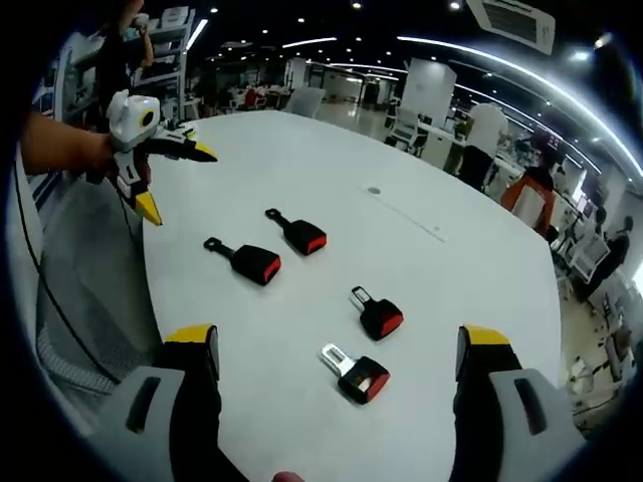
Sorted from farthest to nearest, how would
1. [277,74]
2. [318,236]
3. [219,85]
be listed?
[277,74] > [219,85] > [318,236]

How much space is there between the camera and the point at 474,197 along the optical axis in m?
0.78

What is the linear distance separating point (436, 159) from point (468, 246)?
3010mm

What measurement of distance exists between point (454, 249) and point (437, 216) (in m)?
0.14

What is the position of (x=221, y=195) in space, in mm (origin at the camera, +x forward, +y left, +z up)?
(462, 257, 109)

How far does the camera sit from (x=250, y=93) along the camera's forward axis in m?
4.03

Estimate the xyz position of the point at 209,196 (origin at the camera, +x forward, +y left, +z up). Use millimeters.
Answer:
(452, 286, 107)

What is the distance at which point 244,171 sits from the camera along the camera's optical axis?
573mm

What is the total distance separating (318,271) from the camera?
1.114 feet

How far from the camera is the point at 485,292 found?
1.161 feet

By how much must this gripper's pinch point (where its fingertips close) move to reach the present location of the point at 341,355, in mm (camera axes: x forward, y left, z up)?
(114, -12, -83)

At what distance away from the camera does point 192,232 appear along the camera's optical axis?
0.35 meters

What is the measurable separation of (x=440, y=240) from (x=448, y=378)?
1.085ft

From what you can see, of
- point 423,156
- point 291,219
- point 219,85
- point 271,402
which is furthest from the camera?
point 219,85

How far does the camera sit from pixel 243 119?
1.15 metres

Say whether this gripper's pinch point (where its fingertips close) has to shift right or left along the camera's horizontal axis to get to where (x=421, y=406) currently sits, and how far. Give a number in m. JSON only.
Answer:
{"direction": "right", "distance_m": 0.113}

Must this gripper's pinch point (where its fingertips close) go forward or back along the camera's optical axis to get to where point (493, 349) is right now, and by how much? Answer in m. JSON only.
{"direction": "back", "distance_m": 0.060}

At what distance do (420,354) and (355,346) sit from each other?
0.318 feet

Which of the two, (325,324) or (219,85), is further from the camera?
(219,85)

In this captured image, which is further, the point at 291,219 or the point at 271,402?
the point at 291,219

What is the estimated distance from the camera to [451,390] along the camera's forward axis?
203mm

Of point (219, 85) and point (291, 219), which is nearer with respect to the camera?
point (291, 219)

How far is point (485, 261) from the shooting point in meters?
0.43

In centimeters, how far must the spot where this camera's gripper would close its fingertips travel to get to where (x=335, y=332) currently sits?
15.1

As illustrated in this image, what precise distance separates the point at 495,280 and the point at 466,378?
1.544 feet

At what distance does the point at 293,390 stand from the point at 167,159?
85.4cm

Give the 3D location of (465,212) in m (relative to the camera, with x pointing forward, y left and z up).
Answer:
(0.625, -0.475, 0.097)
